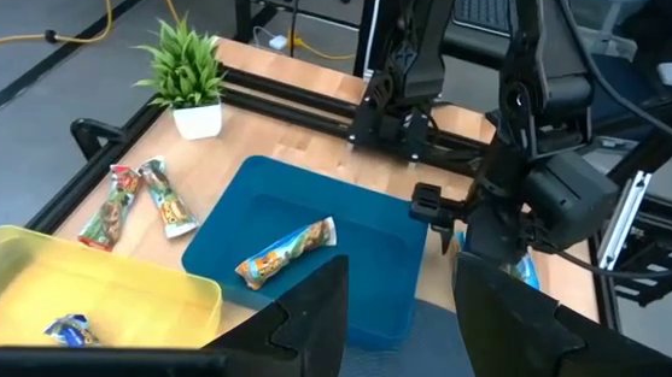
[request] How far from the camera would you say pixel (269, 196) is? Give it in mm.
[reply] 571 mm
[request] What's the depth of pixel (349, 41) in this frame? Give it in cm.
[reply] 251.4 cm
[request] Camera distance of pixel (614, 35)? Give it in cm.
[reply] 167.9 cm
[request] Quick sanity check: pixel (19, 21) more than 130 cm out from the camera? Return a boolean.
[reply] true
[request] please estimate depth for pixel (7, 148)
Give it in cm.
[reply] 165.7 cm
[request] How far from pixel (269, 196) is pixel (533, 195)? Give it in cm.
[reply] 35.4 cm
